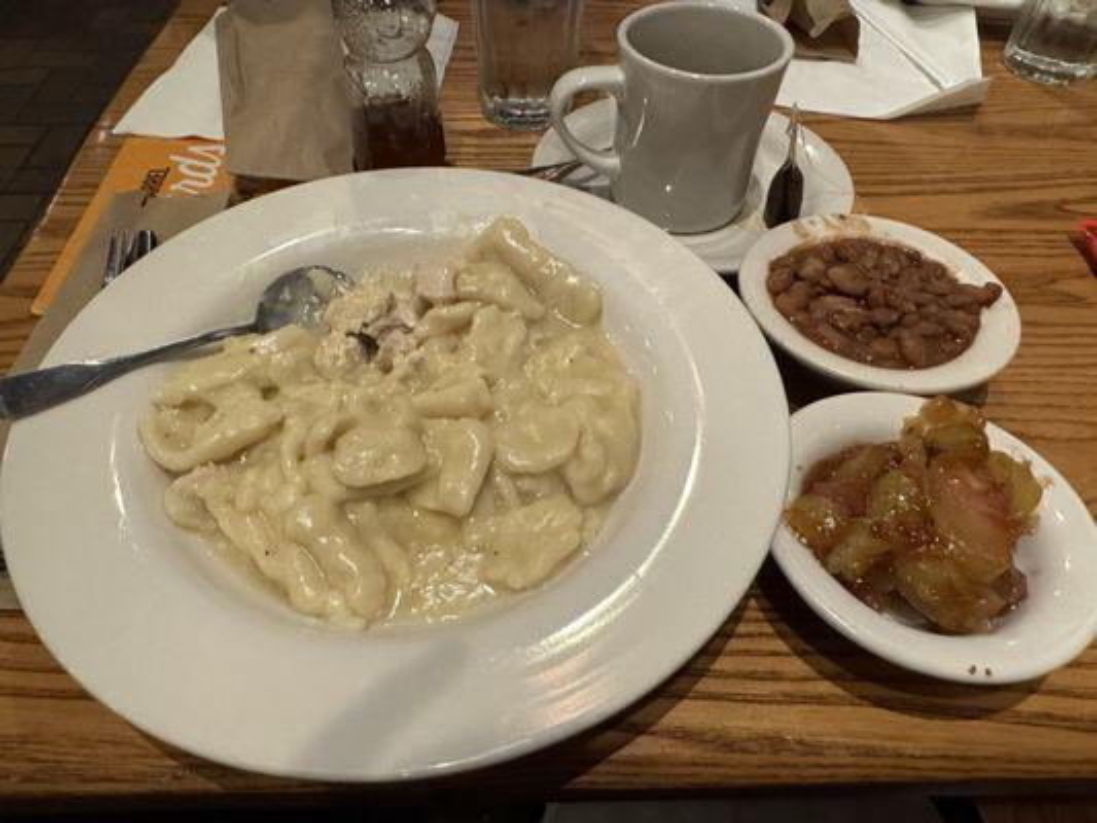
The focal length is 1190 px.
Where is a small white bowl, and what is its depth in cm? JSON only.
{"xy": [859, 373], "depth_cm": 48.1}
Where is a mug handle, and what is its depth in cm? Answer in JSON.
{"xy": [564, 101], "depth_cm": 54.9}
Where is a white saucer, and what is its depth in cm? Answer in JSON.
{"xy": [766, 163], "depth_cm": 59.9}
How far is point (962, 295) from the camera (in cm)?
50.6
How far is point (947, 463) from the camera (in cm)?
43.8
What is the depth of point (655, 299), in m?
0.493
